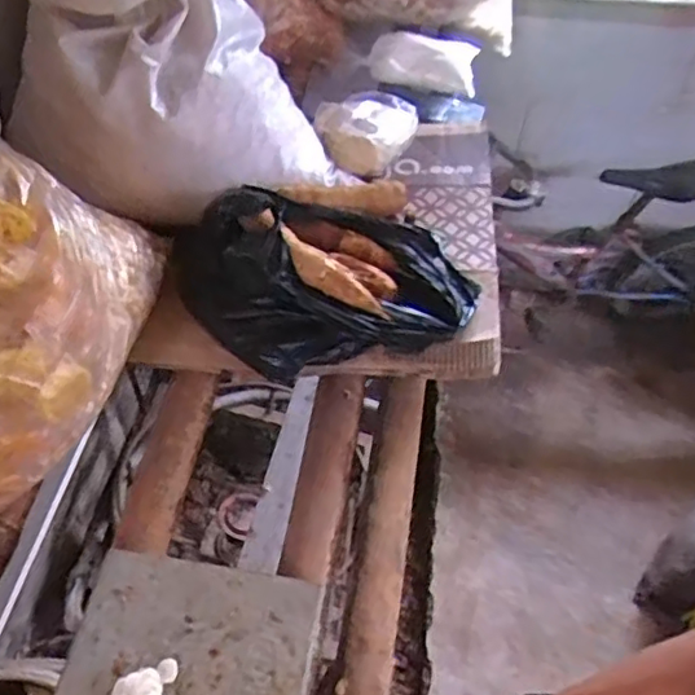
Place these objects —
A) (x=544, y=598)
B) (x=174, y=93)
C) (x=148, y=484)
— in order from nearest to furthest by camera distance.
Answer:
(x=148, y=484), (x=174, y=93), (x=544, y=598)

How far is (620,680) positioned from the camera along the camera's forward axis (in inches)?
16.08

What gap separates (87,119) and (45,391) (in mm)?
369

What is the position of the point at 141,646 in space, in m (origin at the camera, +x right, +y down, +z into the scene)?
(-0.174, 0.253, 0.601)

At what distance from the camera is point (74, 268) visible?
0.612 m

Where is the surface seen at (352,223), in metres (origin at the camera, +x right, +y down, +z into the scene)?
(0.005, -0.150, 0.888)

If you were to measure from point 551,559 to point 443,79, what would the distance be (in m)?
1.042

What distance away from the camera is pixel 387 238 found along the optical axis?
88.0cm

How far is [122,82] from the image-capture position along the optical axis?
788 millimetres

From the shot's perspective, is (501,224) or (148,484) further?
(501,224)

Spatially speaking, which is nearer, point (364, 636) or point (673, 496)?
point (364, 636)

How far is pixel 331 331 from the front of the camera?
77.7 cm

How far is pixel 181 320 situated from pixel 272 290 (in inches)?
5.47

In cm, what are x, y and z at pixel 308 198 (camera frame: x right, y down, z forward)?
(-4.9, -18.4, 90.3)

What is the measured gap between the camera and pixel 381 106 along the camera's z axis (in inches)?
40.86

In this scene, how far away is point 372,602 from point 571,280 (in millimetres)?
1412

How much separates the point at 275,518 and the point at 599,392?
1.139m

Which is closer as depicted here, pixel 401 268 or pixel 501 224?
pixel 401 268

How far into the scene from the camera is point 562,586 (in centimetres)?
159.1

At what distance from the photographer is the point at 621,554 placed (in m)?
1.647

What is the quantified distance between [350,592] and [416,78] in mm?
847

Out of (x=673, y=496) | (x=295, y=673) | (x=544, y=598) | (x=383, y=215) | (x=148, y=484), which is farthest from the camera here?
(x=673, y=496)

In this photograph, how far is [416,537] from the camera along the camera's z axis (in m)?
1.659
